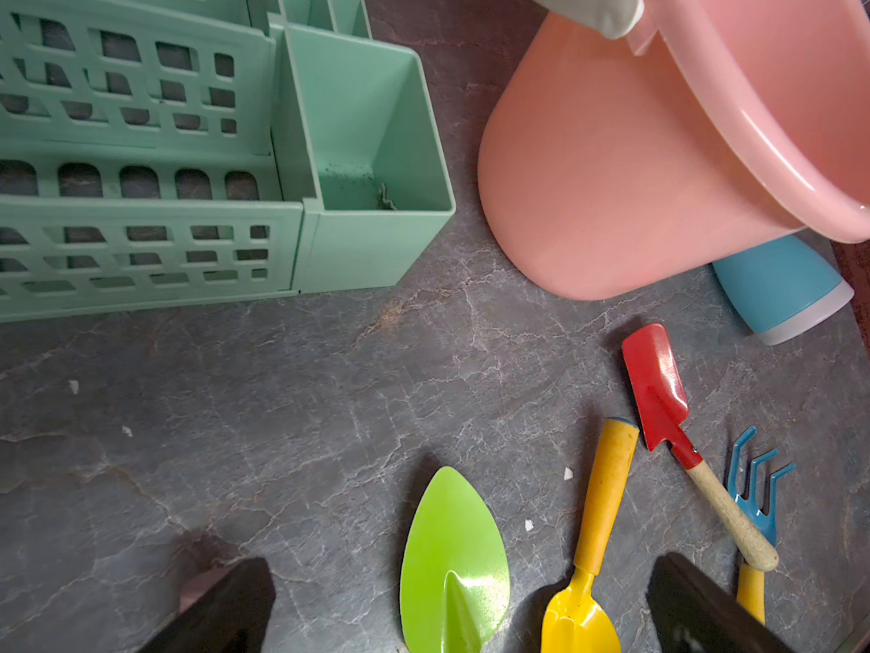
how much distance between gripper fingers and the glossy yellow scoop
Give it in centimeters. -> 23 centimeters
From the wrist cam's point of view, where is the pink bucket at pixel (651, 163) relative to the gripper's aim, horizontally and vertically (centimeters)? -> 9 centimeters right, 8 centimeters up
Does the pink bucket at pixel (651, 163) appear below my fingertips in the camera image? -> no
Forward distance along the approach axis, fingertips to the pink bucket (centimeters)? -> 14 centimeters
